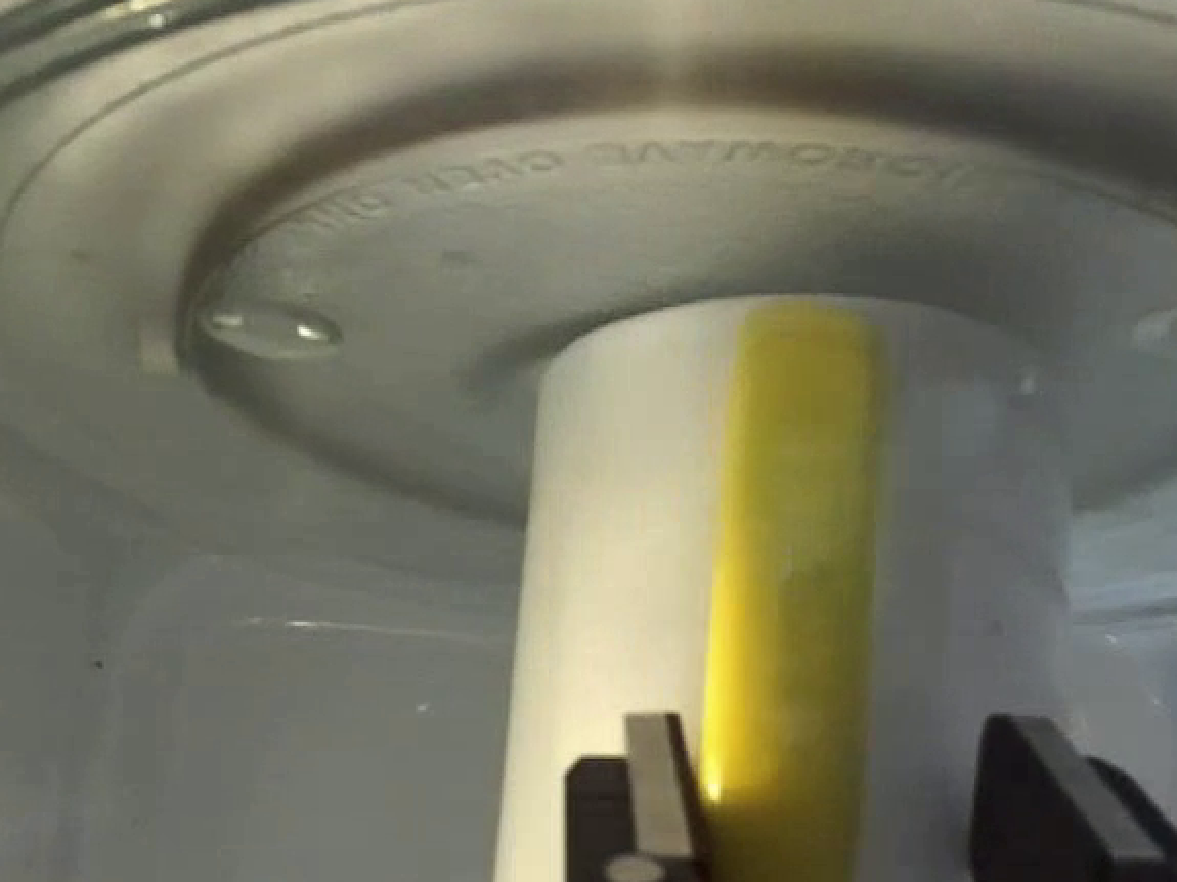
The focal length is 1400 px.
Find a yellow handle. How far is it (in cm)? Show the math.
Pixel: (787, 700)
Endpoints: (710, 633), (869, 644)
Apparent size = sqrt((869 - 710)**2 + (644 - 633)**2) = 159 px
True size ~ 1.9 cm
Distance = focal length * true size / apparent size = 1400 * 1.9 / 159 = 16.7 cm
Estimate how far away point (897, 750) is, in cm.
17.6
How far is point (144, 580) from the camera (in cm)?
35.6
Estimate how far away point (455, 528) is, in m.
0.316
